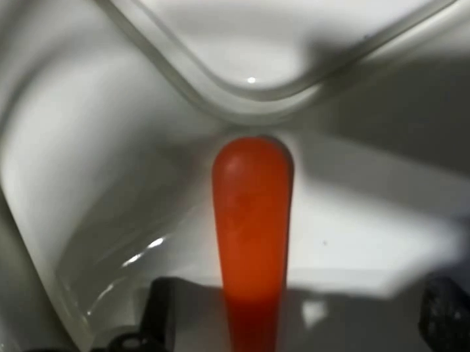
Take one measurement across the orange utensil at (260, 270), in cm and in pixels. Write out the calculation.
Physical size ≈ 2.2 cm
Opposite edges: (220, 269), (287, 272)
Size in pixels = sqrt((287 - 220)^2 + (272 - 269)^2) = 67 px
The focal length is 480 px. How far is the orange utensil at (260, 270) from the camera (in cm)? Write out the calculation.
Distance from the camera = focal length * physical size / size in pixels = 480 * 2.2 / 67 = 15.8 cm
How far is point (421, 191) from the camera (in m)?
0.154
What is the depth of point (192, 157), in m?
0.155
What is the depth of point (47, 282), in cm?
16.5
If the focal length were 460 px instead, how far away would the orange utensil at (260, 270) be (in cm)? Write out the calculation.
Distance from the camera = focal length * physical size / size in pixels = 460 * 2.2 / 67 = 15.1 cm
